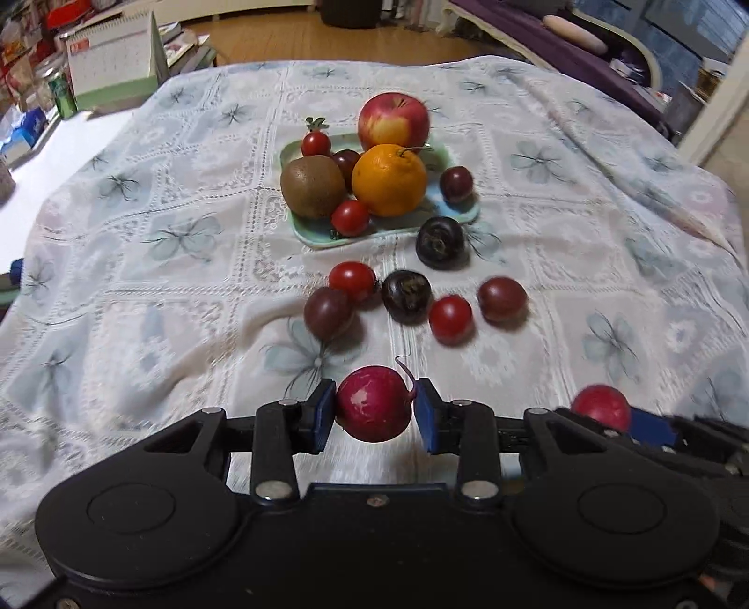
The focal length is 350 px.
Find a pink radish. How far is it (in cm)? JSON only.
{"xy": [373, 409], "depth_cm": 13.2}
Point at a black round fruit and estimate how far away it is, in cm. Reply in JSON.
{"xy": [406, 295], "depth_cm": 26.5}
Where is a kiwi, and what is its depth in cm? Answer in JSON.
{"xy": [312, 188], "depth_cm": 28.4}
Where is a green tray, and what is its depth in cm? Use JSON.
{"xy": [309, 237], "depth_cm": 30.0}
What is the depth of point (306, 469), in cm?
20.6
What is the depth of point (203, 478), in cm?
5.8
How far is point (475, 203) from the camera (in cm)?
34.3
